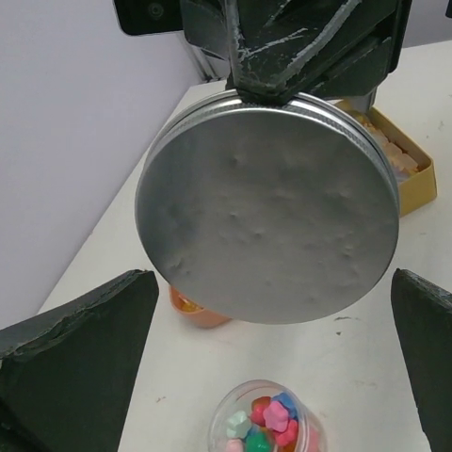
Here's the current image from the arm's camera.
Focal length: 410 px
Please report the left/right offset of the cardboard box at 417,188 from the gripper. I need it in cm.
15.6 cm right

How far do the arm's fingertips sit from the round silver lid at 267,198, in cm?
4.0 cm

How far forward is the cardboard box at 417,188, measured from the fingertips along where the gripper points, in cm?
23.9 cm

